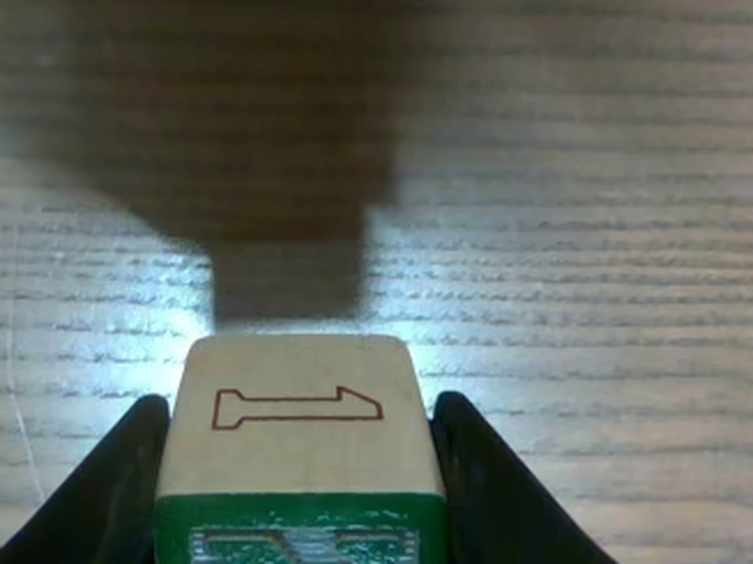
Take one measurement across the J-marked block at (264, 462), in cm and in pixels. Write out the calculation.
Real span ≈ 2.8 cm
Edges: (164, 462), (434, 462)
Span in the image = 434 - 164 = 270 px
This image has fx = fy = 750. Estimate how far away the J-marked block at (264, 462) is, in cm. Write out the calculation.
Depth = focal length · real span / span in the image = 750 · 2.8 / 270 = 7.8 cm
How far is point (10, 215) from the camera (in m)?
0.12
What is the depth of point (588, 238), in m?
0.12
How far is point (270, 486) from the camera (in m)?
0.07
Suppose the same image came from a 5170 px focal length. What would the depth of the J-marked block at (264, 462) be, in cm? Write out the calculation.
Depth = focal length · real span / span in the image = 5170 · 2.8 / 270 = 53.6 cm
